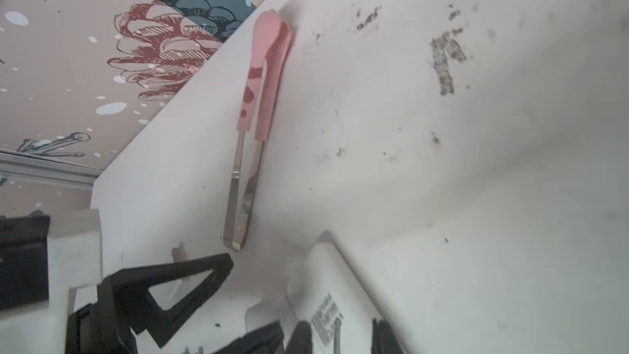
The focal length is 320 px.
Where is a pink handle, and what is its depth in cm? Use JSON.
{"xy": [276, 54], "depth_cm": 33.6}
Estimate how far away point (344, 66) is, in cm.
29.2
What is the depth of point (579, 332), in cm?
15.0
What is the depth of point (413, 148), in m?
0.23
